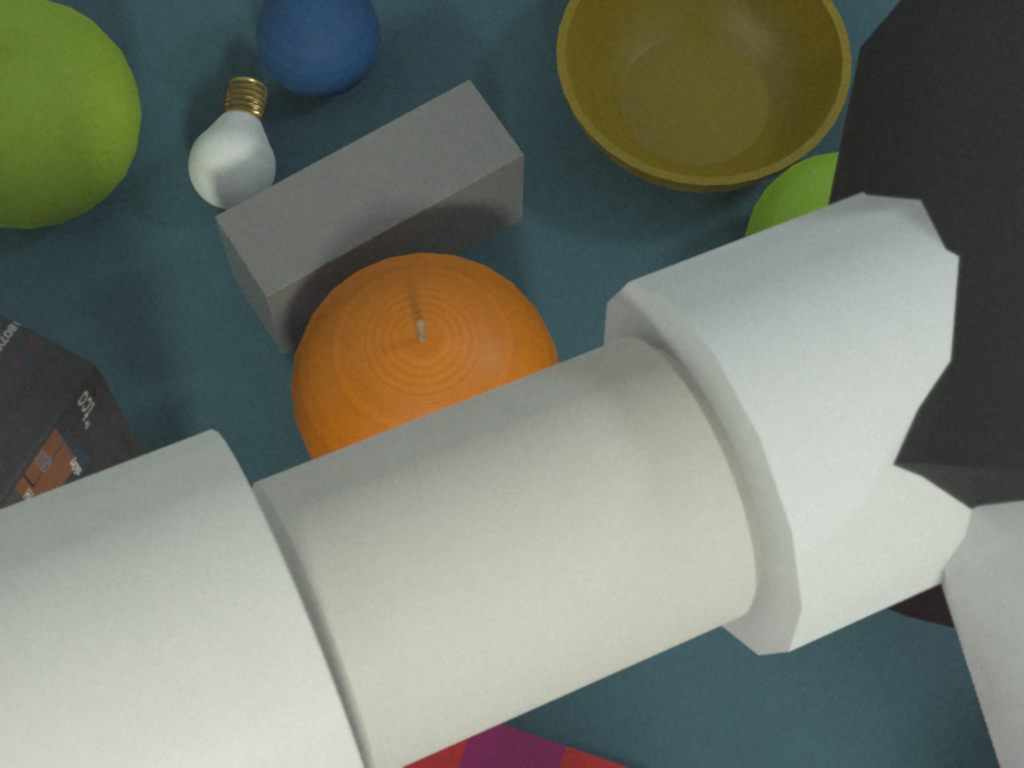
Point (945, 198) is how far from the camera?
26.7 centimetres
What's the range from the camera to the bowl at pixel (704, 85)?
61.2 centimetres
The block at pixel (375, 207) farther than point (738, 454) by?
29.0 centimetres
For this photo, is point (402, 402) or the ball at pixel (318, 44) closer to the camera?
point (402, 402)
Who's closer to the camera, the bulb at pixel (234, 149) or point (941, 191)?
point (941, 191)
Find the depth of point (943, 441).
24.9 centimetres
